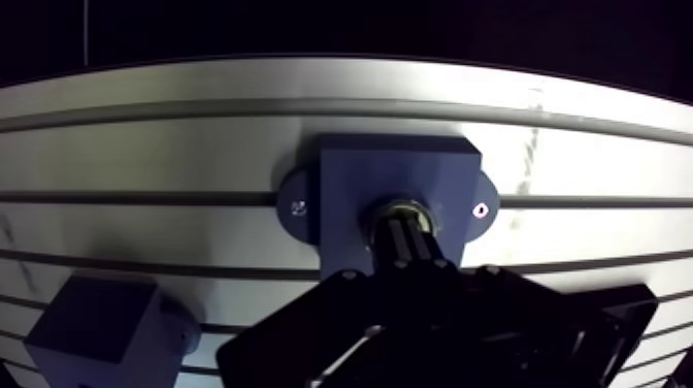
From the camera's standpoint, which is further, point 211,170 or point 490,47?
point 211,170

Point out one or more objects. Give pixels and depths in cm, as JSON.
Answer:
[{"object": "blue housing", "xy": [351, 186], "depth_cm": 17.9}, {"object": "bearing", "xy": [404, 204], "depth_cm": 17.7}]

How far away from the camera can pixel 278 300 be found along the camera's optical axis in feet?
0.792

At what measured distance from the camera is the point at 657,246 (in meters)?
0.231

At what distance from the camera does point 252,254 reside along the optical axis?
0.225 metres

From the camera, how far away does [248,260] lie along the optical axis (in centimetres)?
22.6

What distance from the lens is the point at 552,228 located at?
22.0 centimetres

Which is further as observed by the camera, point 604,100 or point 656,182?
point 656,182

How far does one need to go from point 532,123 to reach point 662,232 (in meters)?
0.163

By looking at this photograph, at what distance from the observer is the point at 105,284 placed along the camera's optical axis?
231 millimetres

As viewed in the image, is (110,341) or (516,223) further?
(516,223)

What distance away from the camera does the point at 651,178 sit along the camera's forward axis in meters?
0.205

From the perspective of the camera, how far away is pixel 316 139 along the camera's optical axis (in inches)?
7.65

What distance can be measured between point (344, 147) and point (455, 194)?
5.7 cm

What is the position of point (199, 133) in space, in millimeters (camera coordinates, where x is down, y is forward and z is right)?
(-33, 191, -67)

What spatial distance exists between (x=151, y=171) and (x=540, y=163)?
0.217 meters

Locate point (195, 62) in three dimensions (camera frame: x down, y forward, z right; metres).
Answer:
(-0.066, 0.176, -0.066)

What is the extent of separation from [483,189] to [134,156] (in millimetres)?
188
